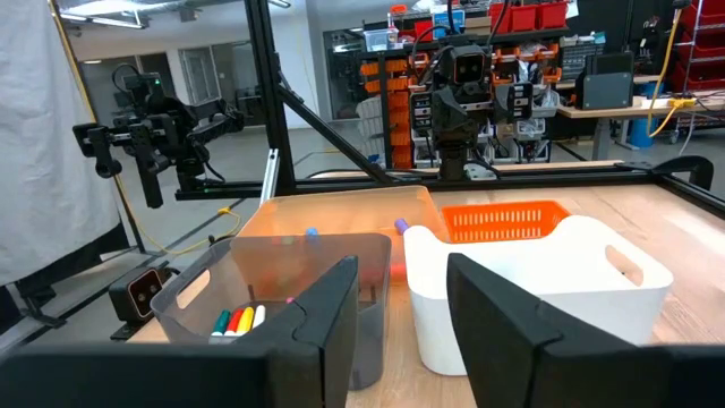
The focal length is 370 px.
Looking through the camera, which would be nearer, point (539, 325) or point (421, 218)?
point (539, 325)

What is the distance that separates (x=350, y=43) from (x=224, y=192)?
4.11 metres

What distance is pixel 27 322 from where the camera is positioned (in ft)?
6.21

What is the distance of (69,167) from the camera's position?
6.740 ft

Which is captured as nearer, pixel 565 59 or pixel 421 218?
pixel 421 218

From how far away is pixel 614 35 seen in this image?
137.36 inches

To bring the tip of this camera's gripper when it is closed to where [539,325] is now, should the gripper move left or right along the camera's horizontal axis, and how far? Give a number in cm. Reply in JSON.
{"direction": "right", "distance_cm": 2.0}

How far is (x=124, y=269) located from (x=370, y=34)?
2.37m

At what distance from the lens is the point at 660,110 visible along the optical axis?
184.6 centimetres

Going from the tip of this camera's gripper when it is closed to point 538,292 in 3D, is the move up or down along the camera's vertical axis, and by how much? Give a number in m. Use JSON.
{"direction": "down", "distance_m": 0.047}

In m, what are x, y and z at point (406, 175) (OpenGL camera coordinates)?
(0.090, 0.067, -0.800)

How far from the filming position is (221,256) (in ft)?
1.30

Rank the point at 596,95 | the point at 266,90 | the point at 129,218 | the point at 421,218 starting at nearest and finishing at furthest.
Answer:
1. the point at 421,218
2. the point at 266,90
3. the point at 596,95
4. the point at 129,218

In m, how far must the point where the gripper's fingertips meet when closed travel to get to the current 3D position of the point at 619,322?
0.25

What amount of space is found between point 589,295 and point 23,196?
8.025ft

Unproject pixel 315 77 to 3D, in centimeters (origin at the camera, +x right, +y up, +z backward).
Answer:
(-61.9, 161.6, -461.6)

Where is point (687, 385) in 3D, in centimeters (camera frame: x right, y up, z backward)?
(3.2, -1.8, -3.6)

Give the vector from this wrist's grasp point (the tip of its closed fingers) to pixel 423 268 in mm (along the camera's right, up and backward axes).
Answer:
(47, -43, -253)

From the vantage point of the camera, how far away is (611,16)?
345.3 cm

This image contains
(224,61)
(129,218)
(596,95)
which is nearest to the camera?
(596,95)

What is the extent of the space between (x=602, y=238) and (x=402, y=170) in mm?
538

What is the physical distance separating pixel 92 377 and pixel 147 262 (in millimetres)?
2779

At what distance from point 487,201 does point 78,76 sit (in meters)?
2.28

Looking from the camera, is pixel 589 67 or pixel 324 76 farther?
pixel 324 76

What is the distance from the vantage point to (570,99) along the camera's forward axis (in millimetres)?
2190

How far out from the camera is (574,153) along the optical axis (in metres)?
3.20

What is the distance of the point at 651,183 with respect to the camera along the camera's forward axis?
66.1 centimetres
